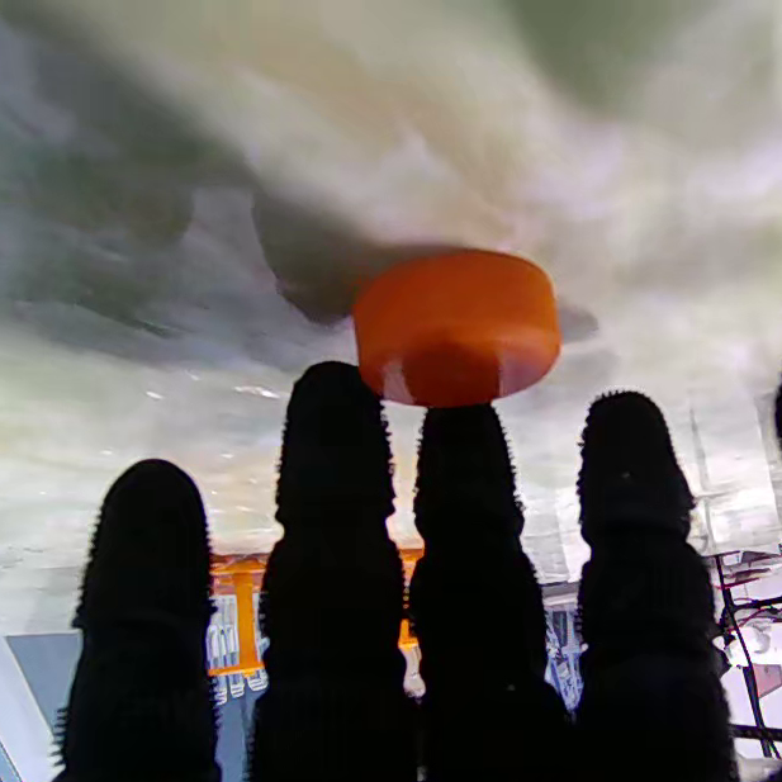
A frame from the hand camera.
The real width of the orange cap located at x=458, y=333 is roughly 31 millimeters.
